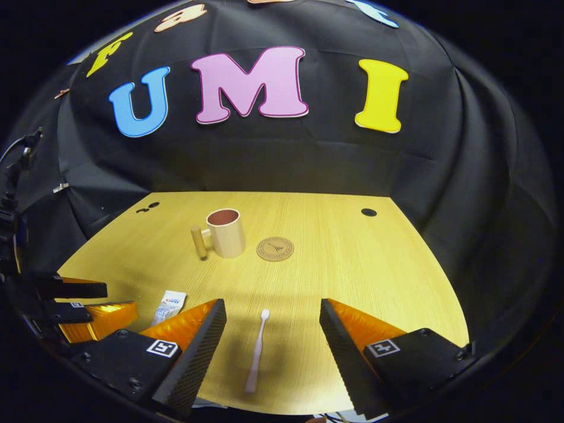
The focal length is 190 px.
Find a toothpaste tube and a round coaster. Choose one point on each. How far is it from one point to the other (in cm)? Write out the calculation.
Toothpaste tube: at (172, 302), depth ≈ 28.5 cm
Round coaster: at (275, 248), depth ≈ 42.2 cm
Offset across the image ≈ 21.2 cm
Depth offset = 42.2 - 28.5 = 13.7 cm
Straight-line distance = √(offset across the image² + depth offset²) = √(21.2² + 13.7²) = 25.2 cm
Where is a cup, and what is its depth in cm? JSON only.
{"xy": [225, 232], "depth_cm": 36.5}
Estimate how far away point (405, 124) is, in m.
0.436
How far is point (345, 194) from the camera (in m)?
0.673
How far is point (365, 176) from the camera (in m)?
0.620
